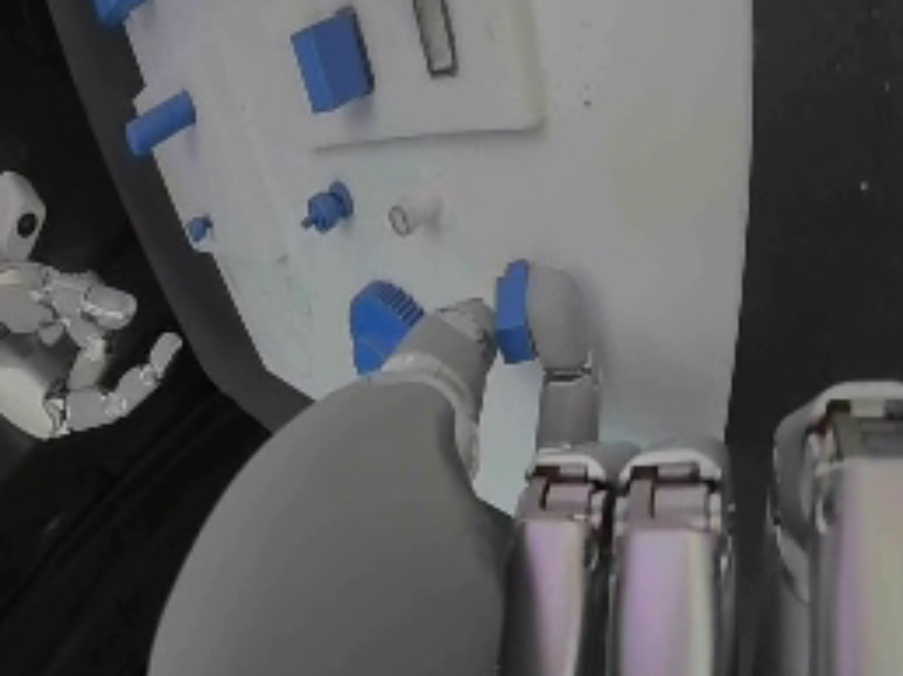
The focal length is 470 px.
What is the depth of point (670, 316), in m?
0.121
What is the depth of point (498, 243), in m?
0.146
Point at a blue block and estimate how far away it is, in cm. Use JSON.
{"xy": [334, 64], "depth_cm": 11.8}
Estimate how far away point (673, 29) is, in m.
0.082
